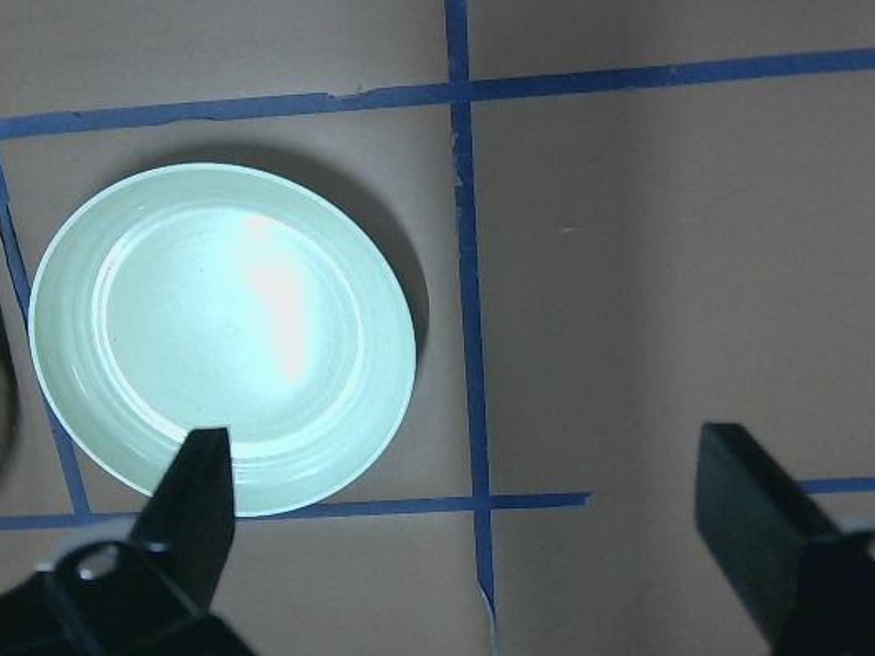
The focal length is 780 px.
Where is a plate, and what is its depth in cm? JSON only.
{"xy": [207, 295], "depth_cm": 40.2}
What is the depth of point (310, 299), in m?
0.401
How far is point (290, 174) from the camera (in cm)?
38.4
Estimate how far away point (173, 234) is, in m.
0.391
